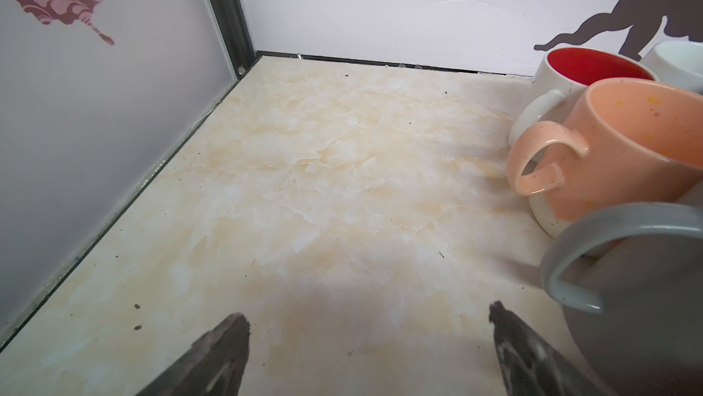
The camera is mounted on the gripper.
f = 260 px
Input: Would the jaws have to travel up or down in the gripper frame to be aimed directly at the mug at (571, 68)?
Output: Up.
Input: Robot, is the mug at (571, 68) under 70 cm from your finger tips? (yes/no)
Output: Yes.
